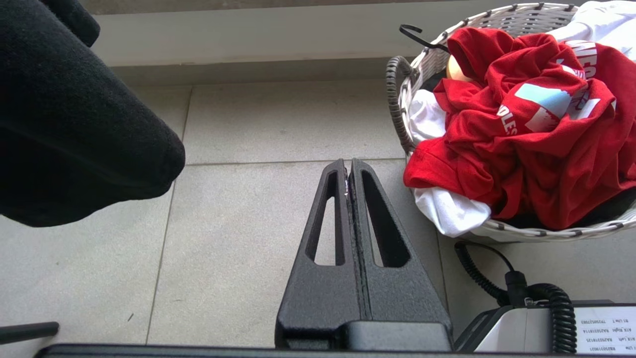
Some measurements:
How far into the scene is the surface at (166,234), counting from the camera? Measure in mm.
717 mm.

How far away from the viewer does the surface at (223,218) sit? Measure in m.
0.727 m.

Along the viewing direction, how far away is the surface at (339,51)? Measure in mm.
765 mm.

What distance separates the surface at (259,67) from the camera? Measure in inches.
32.1 in.

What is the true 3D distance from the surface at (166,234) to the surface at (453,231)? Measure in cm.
60.8 cm.

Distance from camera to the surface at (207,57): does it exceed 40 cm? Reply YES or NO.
YES.

